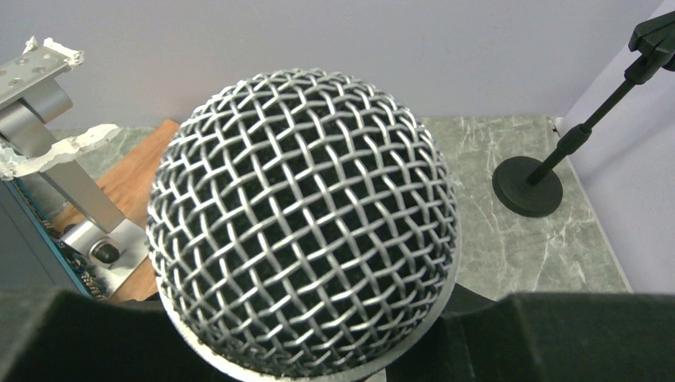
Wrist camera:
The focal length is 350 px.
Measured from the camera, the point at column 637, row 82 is 35.6 centimeters away.
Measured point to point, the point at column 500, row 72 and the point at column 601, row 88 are 17.4 centimeters apart.
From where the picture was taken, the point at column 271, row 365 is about 6.5 centimeters away.
